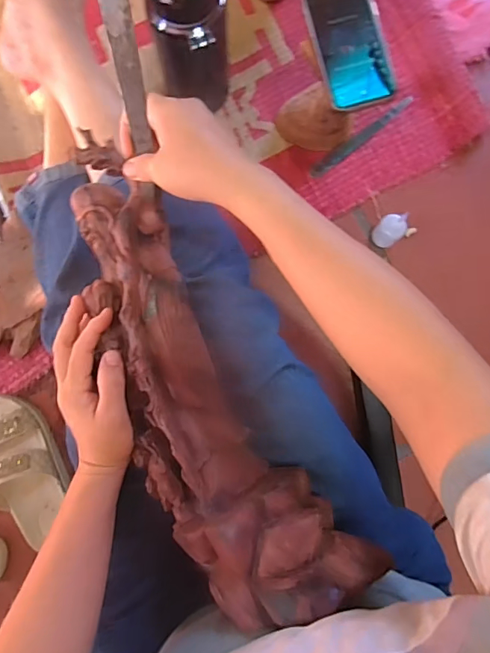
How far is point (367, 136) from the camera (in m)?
0.68
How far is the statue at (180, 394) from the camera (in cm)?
39.2
